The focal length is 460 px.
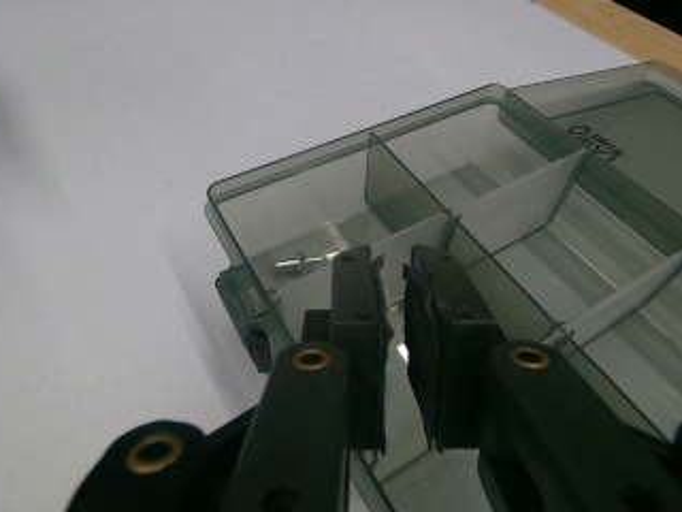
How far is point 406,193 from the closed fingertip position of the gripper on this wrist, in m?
0.063

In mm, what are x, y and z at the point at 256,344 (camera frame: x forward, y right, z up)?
(138, -25, -26)

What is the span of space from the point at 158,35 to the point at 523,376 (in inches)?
12.12

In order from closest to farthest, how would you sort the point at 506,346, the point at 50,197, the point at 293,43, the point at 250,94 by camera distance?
the point at 506,346 → the point at 50,197 → the point at 250,94 → the point at 293,43

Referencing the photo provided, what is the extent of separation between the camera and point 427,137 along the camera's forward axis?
0.191m

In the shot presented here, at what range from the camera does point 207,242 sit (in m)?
0.192

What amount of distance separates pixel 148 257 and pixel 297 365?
0.459 ft

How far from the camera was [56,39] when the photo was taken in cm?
28.5

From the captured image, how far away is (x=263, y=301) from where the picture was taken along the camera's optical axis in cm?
12.8

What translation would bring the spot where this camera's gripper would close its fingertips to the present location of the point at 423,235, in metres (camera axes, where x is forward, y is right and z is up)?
(0.034, 0.015, 0.013)

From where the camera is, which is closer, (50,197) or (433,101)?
(50,197)

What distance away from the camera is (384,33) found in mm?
299

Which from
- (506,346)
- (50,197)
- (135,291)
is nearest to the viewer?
(506,346)

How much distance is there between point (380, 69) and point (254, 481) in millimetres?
265

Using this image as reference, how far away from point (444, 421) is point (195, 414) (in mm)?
100

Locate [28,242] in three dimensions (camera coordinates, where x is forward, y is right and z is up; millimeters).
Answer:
(191, -127, 6)

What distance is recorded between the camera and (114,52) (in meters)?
0.278

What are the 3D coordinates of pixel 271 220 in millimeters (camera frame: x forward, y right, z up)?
(177, -26, 13)

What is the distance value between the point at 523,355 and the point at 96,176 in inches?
8.21

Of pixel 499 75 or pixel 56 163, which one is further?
pixel 499 75

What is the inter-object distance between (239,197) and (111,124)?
0.400 feet

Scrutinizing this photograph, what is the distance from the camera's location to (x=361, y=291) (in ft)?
0.282

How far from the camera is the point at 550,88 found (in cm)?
21.8

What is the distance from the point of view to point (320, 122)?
242 millimetres

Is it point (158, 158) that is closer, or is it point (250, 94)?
point (158, 158)

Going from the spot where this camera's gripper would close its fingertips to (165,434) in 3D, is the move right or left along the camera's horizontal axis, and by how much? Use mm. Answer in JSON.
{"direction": "left", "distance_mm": 34}

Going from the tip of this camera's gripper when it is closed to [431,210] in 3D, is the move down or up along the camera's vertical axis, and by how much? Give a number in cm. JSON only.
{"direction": "up", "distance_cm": 2.2}
